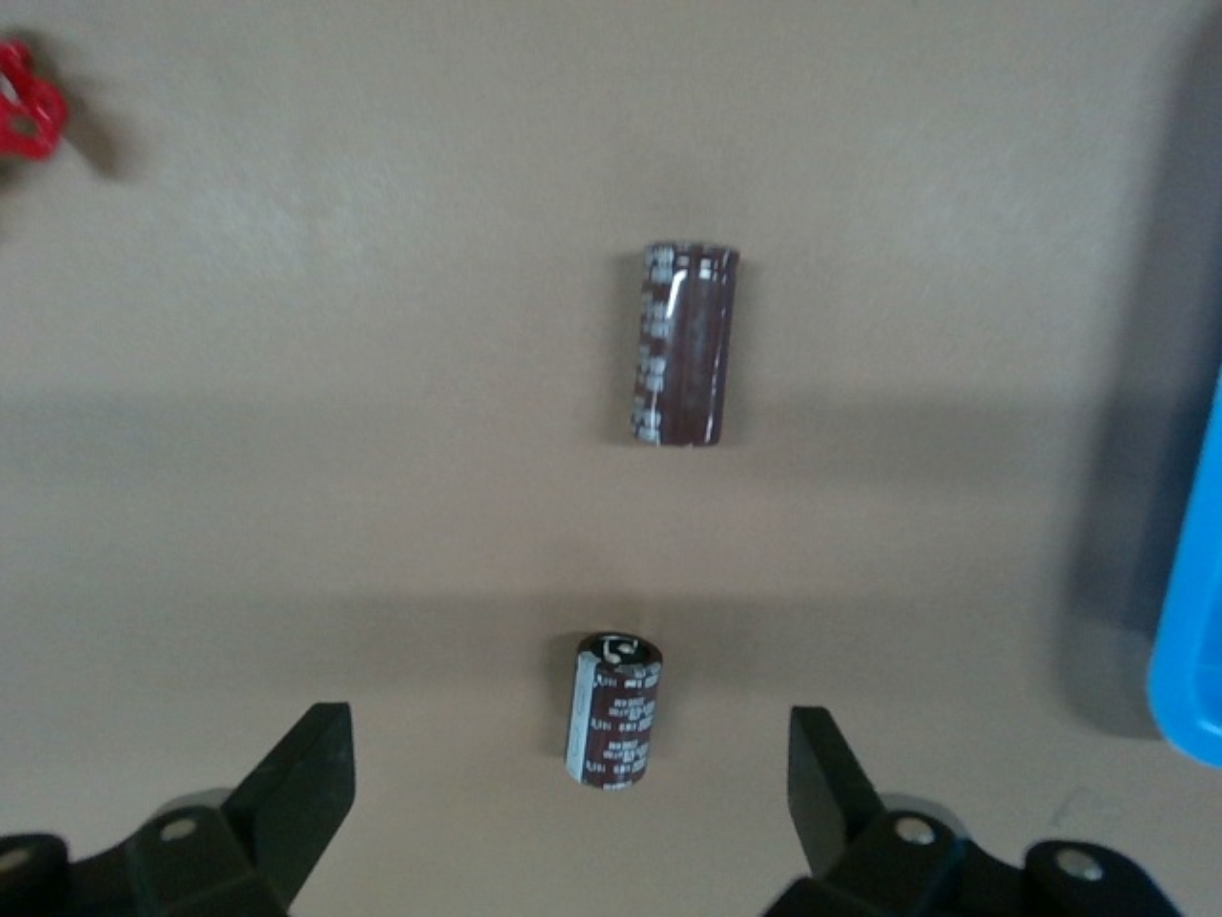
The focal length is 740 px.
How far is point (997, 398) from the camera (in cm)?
25.6
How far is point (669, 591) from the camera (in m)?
0.270
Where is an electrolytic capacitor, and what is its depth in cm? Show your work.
Position in the image: (615, 711)
Opposite edges: (602, 787), (623, 634)
Size in pixels = √((623 - 602)² + (787 - 634)²) = 154 px
Physical size ≈ 5.2 cm
Distance = focal length · physical size / size in pixels = 740 · 5.2 / 154 = 25.0 cm
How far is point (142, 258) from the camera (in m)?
0.246
